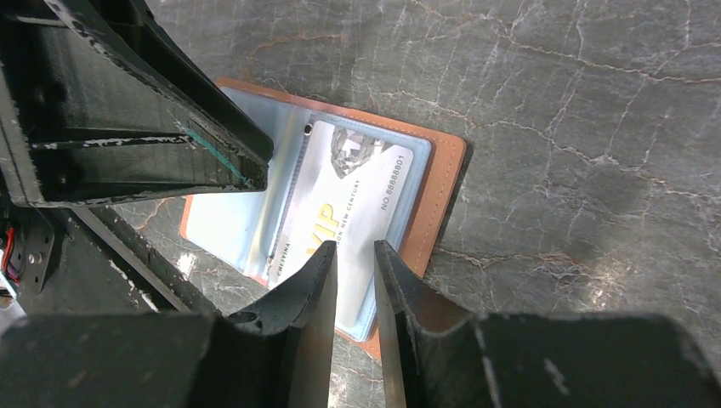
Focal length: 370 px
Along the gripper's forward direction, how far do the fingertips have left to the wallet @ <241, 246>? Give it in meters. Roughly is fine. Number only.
0.03
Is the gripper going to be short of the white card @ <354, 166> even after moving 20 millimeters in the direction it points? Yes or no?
Yes
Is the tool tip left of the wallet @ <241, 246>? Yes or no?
No
